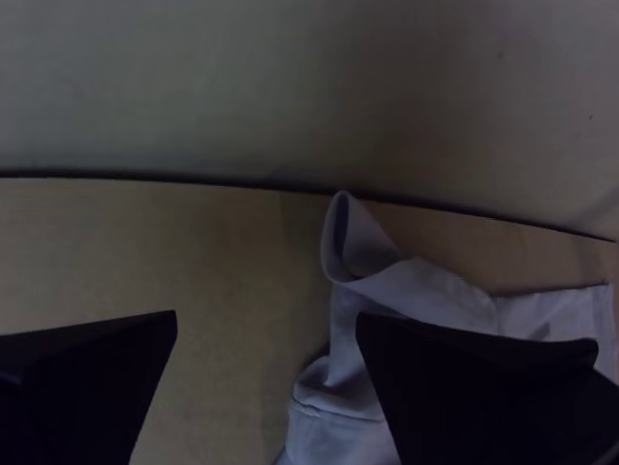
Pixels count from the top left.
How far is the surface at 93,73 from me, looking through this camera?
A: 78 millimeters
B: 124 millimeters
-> B
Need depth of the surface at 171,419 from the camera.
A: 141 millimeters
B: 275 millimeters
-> A
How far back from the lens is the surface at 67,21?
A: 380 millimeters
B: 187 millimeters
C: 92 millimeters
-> C
